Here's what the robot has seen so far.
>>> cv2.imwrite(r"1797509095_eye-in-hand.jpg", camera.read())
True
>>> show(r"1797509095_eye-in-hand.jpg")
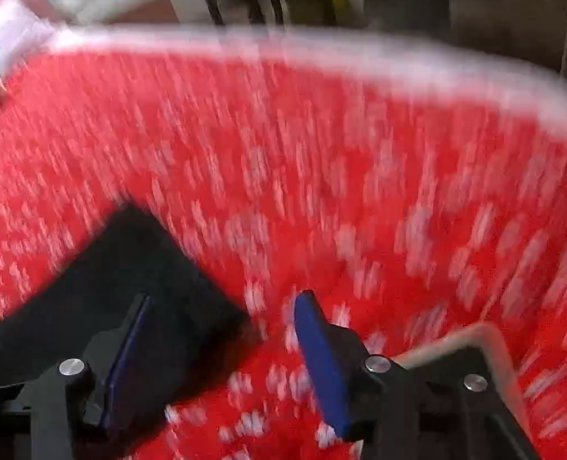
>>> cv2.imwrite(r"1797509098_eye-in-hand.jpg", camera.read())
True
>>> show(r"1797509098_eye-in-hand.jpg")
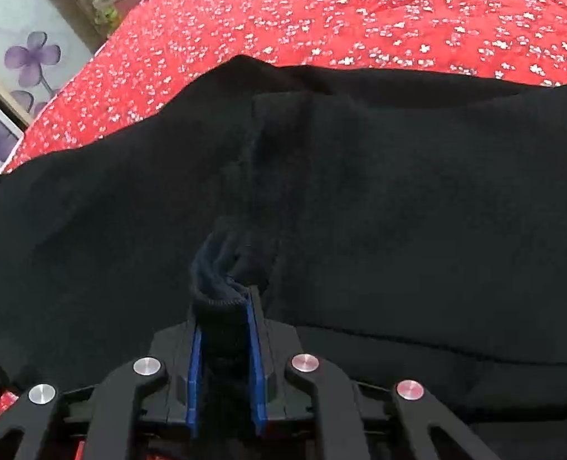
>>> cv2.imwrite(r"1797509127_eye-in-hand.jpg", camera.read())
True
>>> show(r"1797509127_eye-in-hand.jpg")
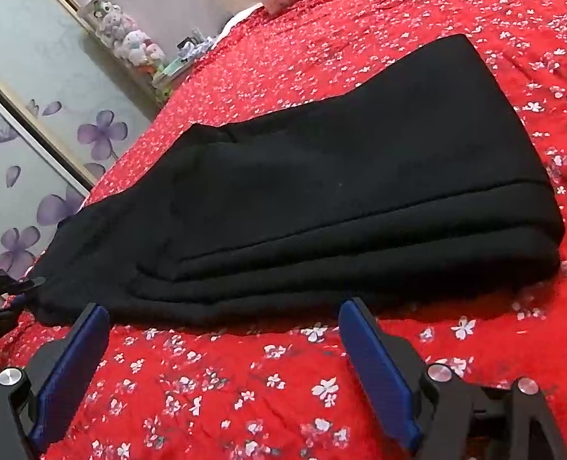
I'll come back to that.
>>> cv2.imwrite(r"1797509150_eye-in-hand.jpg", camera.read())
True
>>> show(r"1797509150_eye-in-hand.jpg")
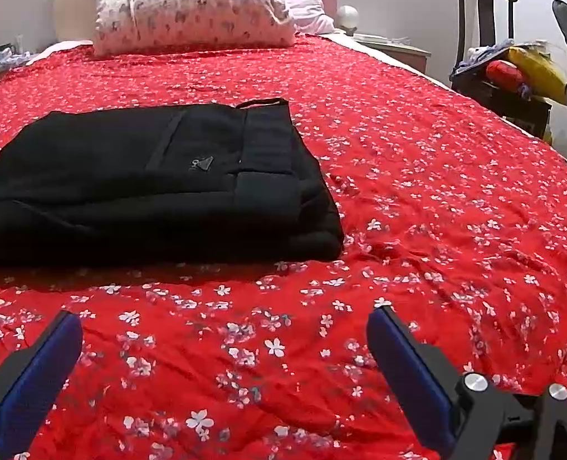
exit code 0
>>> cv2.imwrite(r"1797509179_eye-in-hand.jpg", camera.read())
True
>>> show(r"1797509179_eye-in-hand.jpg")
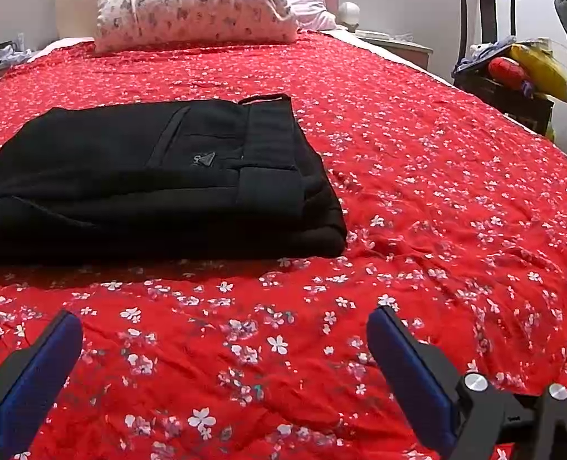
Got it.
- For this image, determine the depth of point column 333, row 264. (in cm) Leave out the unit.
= 21.3
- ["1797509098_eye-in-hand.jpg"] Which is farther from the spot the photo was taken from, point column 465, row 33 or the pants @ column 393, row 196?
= point column 465, row 33
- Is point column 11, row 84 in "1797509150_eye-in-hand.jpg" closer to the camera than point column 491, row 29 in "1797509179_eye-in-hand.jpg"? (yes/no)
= Yes.
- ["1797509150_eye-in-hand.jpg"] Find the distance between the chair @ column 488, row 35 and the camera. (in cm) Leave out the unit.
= 139.0
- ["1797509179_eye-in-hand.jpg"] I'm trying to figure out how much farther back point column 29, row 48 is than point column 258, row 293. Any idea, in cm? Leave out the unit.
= 113.9
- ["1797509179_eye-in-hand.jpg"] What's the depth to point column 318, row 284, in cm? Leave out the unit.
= 19.0
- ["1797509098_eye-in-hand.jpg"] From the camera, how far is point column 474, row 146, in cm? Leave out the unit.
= 14.6
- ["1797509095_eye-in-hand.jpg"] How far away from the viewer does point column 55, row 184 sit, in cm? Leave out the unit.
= 33.1
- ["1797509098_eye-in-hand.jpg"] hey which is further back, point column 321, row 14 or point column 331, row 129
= point column 321, row 14
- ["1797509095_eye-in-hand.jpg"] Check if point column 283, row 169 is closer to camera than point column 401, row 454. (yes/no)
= No.
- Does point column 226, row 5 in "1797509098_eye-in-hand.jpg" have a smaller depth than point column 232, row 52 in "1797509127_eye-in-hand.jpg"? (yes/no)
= Yes.
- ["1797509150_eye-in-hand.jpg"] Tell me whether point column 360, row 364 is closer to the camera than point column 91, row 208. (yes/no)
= Yes.
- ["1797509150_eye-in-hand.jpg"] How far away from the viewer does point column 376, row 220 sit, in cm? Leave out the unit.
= 25.8
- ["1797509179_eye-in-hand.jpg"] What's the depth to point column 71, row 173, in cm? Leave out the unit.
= 21.8
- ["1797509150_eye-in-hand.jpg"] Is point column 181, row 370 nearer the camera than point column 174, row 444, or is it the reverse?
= point column 174, row 444
